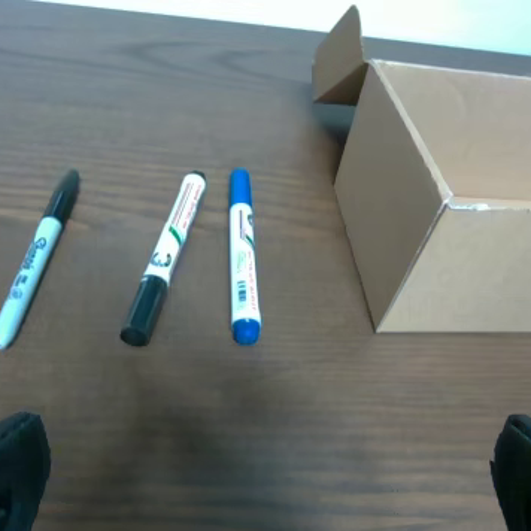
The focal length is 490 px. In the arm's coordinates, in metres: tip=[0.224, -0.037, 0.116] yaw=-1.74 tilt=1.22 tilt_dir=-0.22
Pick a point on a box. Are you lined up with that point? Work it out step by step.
Box: at (484, 240)
Where the gripper would land if lowered vertically: below the picture
Offset right in the picture ≈ 0.107 m
Offset up in the picture ≈ 0.122 m
Picture right, in the arm's axes = (cos(yaw), sin(yaw)) = (cos(-1.74), sin(-1.74)) = (-0.168, -0.986)
Picture up, in the arm's axes = (-sin(yaw), cos(yaw)) = (0.986, -0.168)
Move = offset right × picture right + offset up × picture up = 0.107 × (-0.168, -0.986) + 0.122 × (0.986, -0.168) = (0.102, -0.126) m
New position = tip + move = (0.224, -0.037) + (0.102, -0.126) = (0.326, -0.163) m
Length of the move = √(0.102² + (-0.126)²) = 0.162 m
Lined up (within 0.02 m)? 0.162 ≥ 0.02, so no
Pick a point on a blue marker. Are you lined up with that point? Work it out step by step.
Blue marker: at (245, 306)
Where the gripper would land if lowered vertically: below the picture
Offset right in the picture ≈ 0.005 m
Offset up in the picture ≈ 0.125 m
Picture right, in the arm's axes = (cos(yaw), sin(yaw)) = (cos(-1.74), sin(-1.74)) = (-0.168, -0.986)
Picture up, in the arm's axes = (-sin(yaw), cos(yaw)) = (0.986, -0.168)
Move = offset right × picture right + offset up × picture up = 0.005 × (-0.168, -0.986) + 0.125 × (0.986, -0.168) = (0.122, -0.026) m
New position = tip + move = (0.224, -0.037) + (0.122, -0.026) = (0.346, -0.063) m
Length of the move = √(0.122² + (-0.026)²) = 0.125 m
Lined up (within 0.02 m)? 0.125 ≥ 0.02, so no
